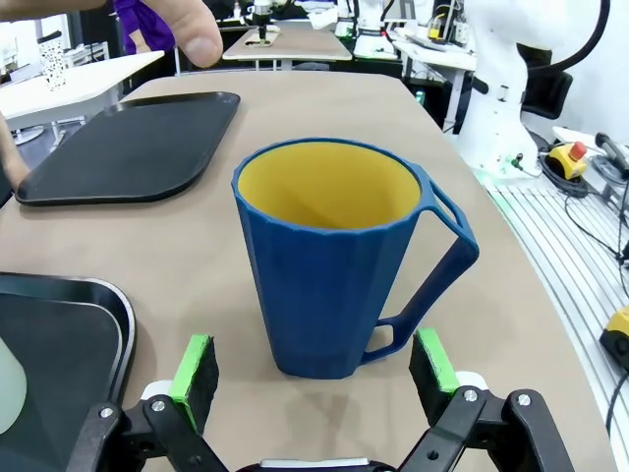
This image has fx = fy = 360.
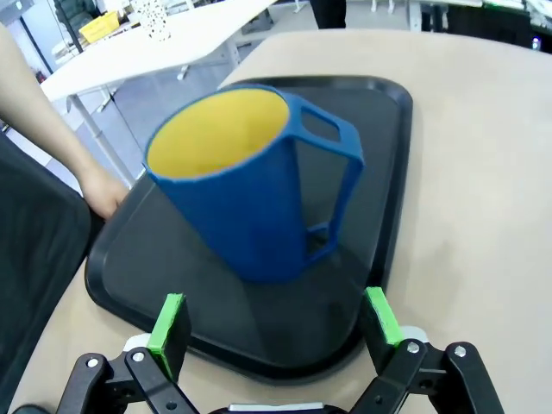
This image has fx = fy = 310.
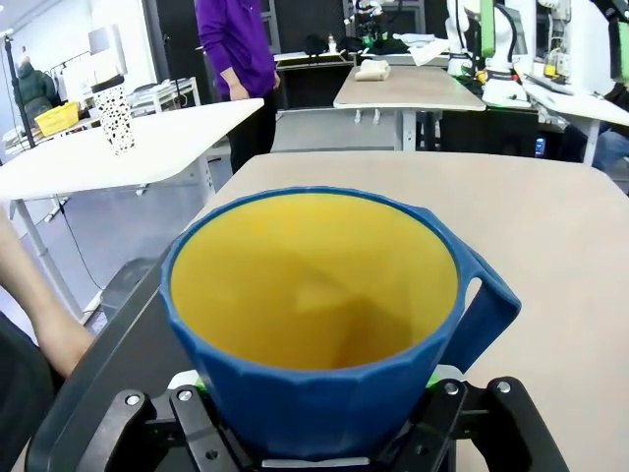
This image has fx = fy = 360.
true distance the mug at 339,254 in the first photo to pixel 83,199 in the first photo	33.3 cm
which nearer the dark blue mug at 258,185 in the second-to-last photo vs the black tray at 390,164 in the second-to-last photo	the dark blue mug
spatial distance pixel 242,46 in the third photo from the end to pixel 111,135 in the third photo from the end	149.4 cm
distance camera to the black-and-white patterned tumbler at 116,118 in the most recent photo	69.3 cm
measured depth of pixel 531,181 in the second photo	21.5 cm
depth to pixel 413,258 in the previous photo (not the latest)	20.7 cm
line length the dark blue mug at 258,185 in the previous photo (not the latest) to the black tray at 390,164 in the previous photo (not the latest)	17.3 cm
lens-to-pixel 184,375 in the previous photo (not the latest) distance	19.2 cm
